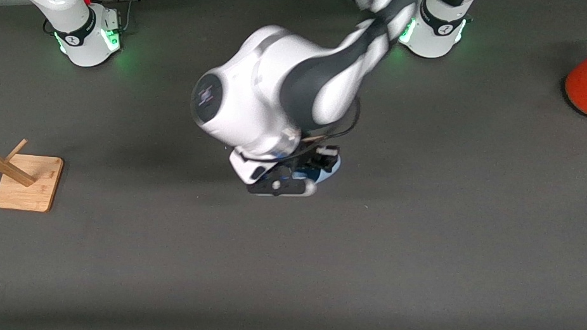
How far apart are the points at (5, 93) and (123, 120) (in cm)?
38.7
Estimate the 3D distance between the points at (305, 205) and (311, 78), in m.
0.62
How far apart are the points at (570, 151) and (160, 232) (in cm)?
111.2
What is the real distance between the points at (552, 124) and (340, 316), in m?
0.80
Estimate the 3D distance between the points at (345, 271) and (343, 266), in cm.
1.3
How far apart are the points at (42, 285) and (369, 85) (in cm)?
103.4
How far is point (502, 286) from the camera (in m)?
0.99
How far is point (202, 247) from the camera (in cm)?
106.0
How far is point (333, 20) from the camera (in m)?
1.29
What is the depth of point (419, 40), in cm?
119.2
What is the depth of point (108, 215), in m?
1.10
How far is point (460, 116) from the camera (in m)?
1.15
